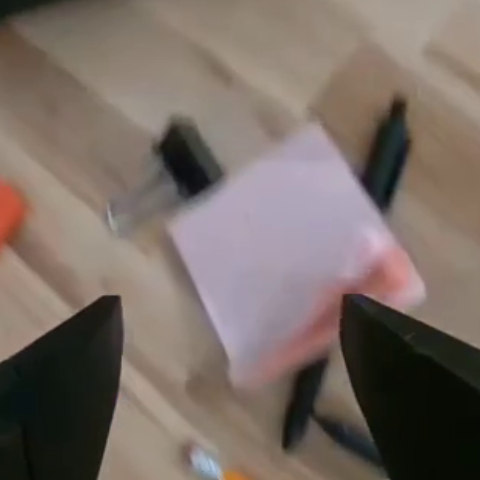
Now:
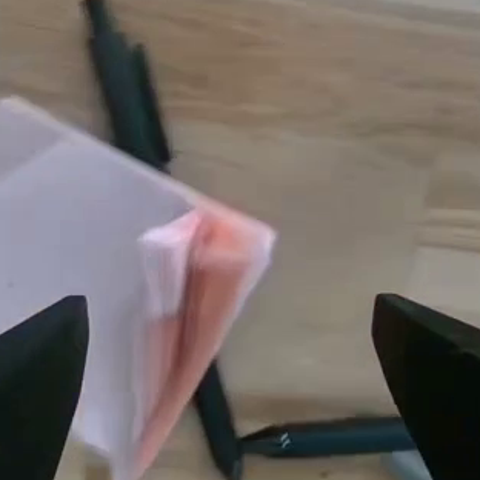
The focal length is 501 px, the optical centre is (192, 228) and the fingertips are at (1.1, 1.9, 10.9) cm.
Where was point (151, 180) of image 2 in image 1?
[368, 215]
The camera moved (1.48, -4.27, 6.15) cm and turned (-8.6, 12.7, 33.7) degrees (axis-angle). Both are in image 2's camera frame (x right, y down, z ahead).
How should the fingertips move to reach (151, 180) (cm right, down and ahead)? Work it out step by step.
Same point in image 1: (368, 215)
Lens distortion: small
With the camera's turn undone = (368, 215) rotated by (8.6, -12.7, -33.7) degrees = (202, 82)
Shift in y = 82 - 180 = -98 px
Pixels from centre = 82 - 228 = -146 px
Depth = (focal length · move down - pixels from centre · move ahead) / shift = (501 · (-4.27) - (-146) · 6.15) / (-98) = (-2139.27 - (-897.9)) / (-98) = -1241.37 / (-98) = 12.7 cm
Right of the camera = (x - centre x) · depth / focal length = (151 - 192) · 12.7 / 501 = -1.0 cm
Down from the camera = (y - centre y) · depth / focal length = (180 - 228) · 12.7 / 501 = -1.2 cm
From the fingertips = (right, down, depth) - fingertips = (-1.0, -1.2, 12.7) - (1.1, 1.9, 10.9) = (-2.1, -3.1, 1.8) cm
Between the fingers? no
